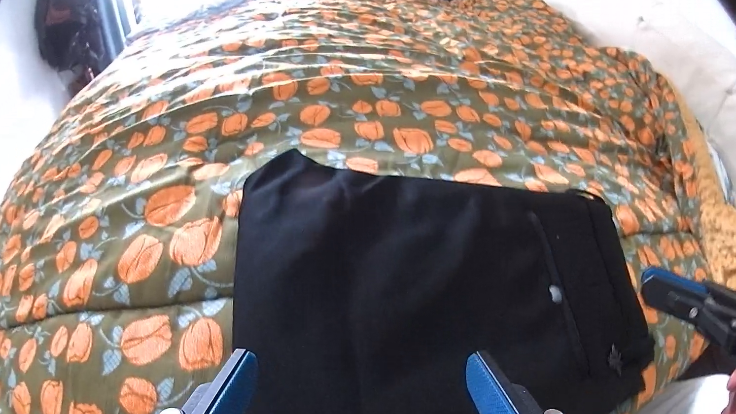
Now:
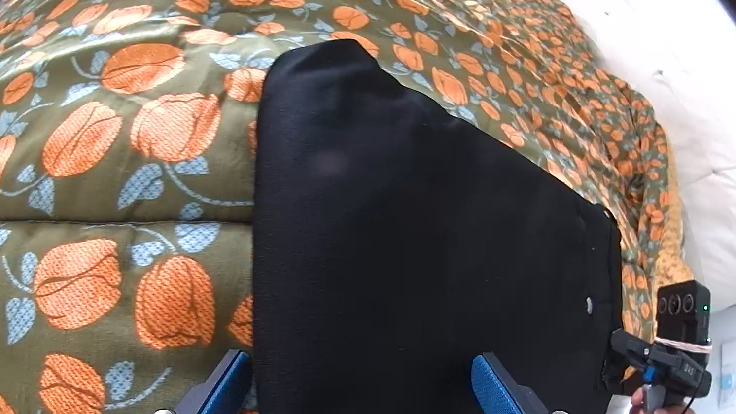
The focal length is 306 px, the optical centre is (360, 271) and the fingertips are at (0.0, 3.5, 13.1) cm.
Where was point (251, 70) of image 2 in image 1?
[238, 192]
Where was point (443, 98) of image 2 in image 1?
[404, 154]
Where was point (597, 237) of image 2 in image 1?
[564, 224]
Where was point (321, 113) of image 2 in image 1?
[266, 215]
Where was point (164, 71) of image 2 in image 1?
[184, 205]
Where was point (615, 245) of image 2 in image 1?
[606, 223]
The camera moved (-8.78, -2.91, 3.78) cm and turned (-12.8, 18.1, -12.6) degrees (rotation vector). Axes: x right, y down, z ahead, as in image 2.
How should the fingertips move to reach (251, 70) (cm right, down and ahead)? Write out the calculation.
In image 1: (238, 192)
Lens distortion: noticeable, but triangulation still works here
With the camera's turn undone = (238, 192) rotated by (12.8, -18.1, 12.6) degrees = (120, 39)
Disparity in x = 120 - 251 = -131 px
Pixels from centre = 120 - 360 = -240 px
Depth = (focal length * move right - pixels from centre * move ahead) / disparity = (306 * (-8.78) - (-240) * 3.78) / (-131) = (-2686.68 - (-907.2)) / (-131) = -1779.48 / (-131) = 13.6 cm
Right of the camera ~ -6.1 cm
Down from the camera ~ -11.2 cm
From the fingertips = (right, down, depth) - fingertips = (-6.1, -11.2, 13.6) - (0.0, 3.5, 13.1) = (-6.1, -14.7, 0.5) cm
If I closed now, would that point be between the fingertips? no
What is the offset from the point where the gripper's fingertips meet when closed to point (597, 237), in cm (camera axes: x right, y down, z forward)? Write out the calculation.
In image 1: (564, 224)
Lens distortion: too large to triangulate
Estimated depth ~ 18.9 cm
Right of the camera ~ 19.0 cm
Down from the camera ~ -2.7 cm
From the fingertips = (right, down, depth) - fingertips = (19.0, -2.7, 18.9) - (0.0, 3.5, 13.1) = (19.0, -6.2, 5.8) cm
If I closed now, would that point be between the fingertips? no
